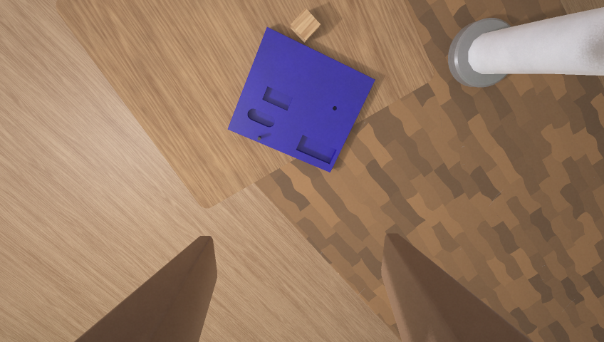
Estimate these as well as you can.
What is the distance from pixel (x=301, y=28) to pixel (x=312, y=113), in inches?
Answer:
4.4
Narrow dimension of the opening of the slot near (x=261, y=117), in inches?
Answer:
0.6
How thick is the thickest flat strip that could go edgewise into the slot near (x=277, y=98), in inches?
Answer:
0.8
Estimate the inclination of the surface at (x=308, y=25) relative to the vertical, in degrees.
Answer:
90
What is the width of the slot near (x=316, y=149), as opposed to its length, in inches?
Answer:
0.9
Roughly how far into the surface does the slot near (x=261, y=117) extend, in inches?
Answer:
0.4
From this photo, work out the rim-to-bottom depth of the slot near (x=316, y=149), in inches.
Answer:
0.4
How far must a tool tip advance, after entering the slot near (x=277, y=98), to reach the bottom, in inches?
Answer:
0.3
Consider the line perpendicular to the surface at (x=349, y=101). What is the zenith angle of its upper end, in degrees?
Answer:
0
